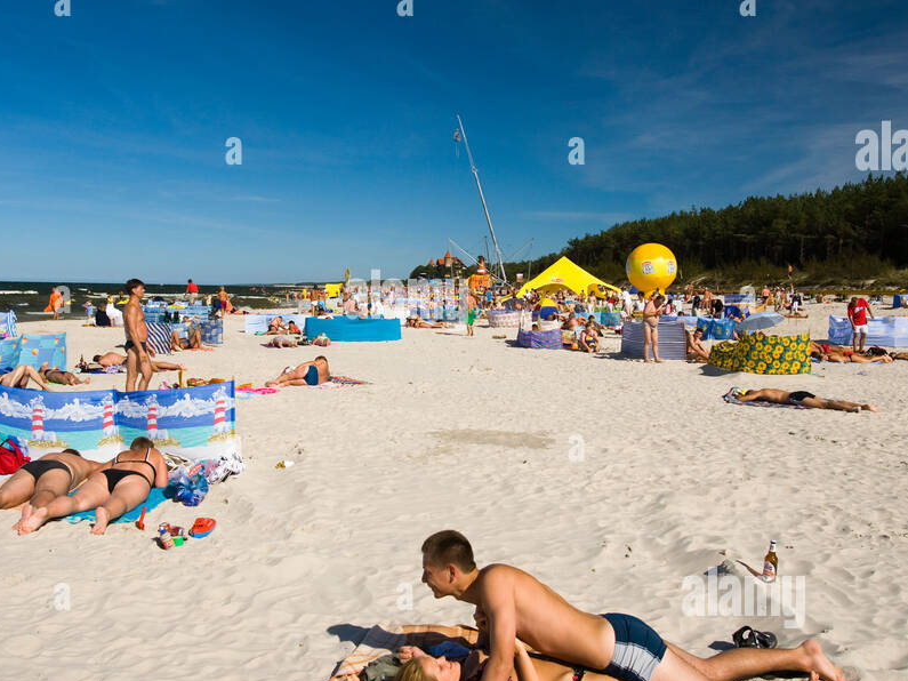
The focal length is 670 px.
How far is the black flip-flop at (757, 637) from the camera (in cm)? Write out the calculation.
Edges: (732, 636), (777, 638)
Physical size ≈ 23.5 cm
Size in the image = √((777 - 732)² + (638 - 636)²) = 45 px
Depth = focal length × physical size / size in the image = 670 × 23.5 / 45 = 349.9 cm
